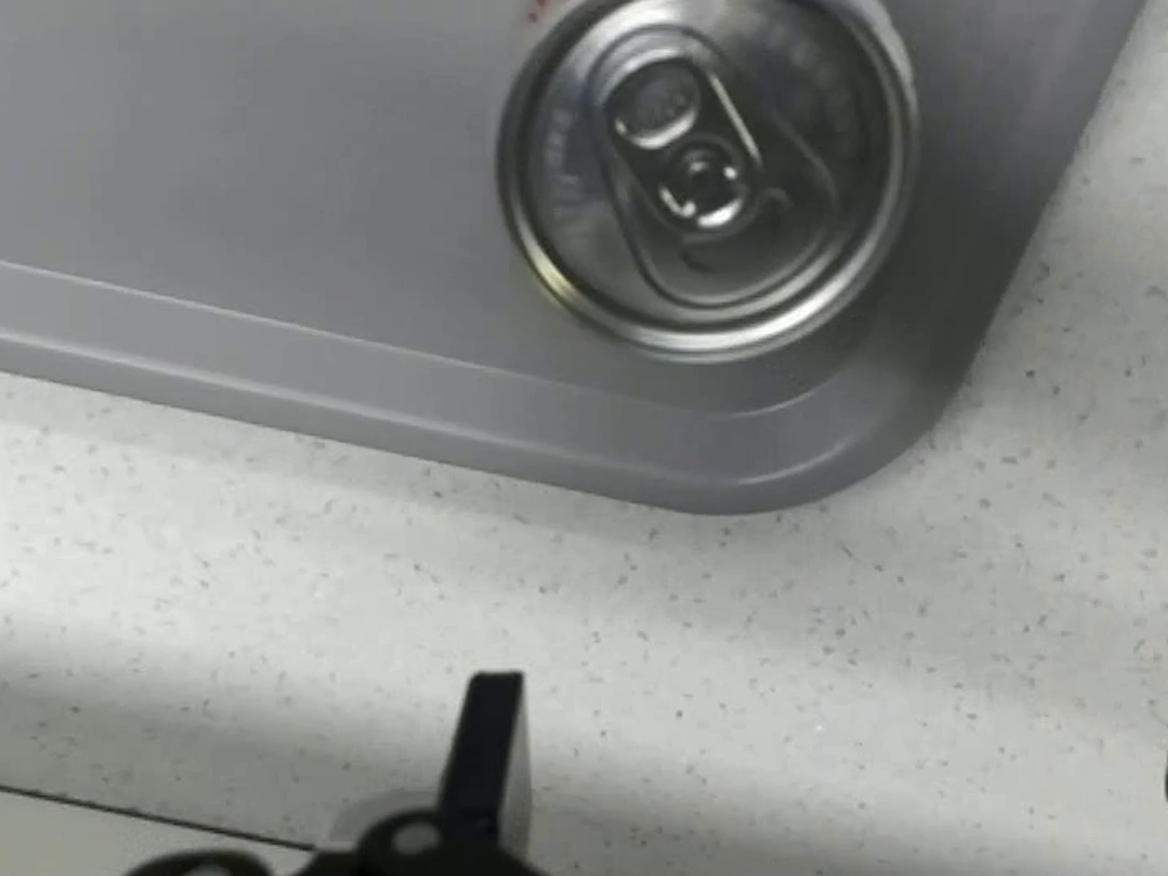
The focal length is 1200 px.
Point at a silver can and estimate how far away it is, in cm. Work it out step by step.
Pixel: (705, 142)
Endpoints: (500, 179), (910, 179)
Span in the image = 910 - 500 = 410 px
Actual span ≈ 8.9 cm
Distance from the camera = focal length · actual span / span in the image = 1200 · 8.9 / 410 = 26.0 cm
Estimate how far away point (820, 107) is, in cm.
24.9
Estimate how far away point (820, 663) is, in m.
0.352
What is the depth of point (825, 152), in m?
0.255
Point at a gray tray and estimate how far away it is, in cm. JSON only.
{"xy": [135, 199], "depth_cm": 27.0}
